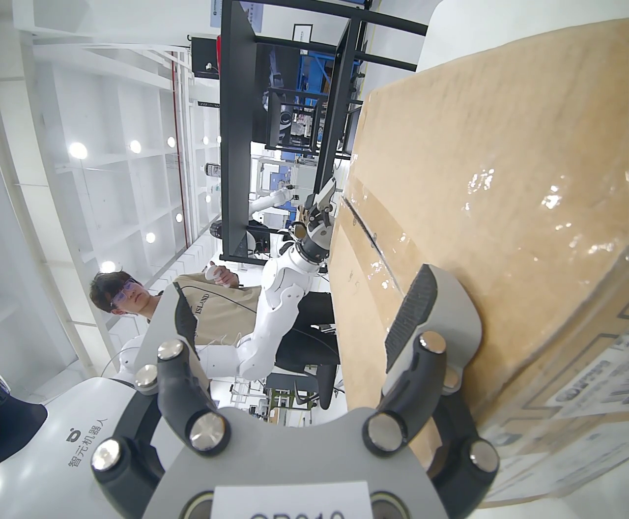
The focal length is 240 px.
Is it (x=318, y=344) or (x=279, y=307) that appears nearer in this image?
(x=279, y=307)

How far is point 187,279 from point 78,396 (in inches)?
28.15

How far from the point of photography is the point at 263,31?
2730mm

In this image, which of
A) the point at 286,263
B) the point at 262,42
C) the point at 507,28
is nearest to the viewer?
the point at 507,28

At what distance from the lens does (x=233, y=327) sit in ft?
3.201

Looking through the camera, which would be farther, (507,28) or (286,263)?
(286,263)

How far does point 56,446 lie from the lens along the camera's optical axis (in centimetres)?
32.9

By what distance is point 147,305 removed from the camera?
107.0cm

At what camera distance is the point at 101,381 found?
0.463m

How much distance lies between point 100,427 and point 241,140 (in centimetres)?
85.2

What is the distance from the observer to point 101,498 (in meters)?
0.306

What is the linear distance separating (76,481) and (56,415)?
0.130m

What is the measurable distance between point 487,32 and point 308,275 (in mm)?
468

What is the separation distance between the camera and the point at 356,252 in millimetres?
230

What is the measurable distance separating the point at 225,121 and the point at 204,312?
0.743 meters

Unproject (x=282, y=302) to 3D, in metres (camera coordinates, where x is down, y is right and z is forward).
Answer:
(0.093, -0.060, 0.524)

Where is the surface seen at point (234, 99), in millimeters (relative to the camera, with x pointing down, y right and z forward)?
(-498, -232, 717)

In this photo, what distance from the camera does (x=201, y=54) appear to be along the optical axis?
3006mm

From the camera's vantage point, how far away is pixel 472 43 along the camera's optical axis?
31.5 centimetres

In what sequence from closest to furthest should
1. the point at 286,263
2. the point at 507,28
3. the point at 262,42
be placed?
1. the point at 507,28
2. the point at 286,263
3. the point at 262,42

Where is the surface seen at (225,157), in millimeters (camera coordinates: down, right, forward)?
(-318, -261, 733)

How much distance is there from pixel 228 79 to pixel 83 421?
0.842m
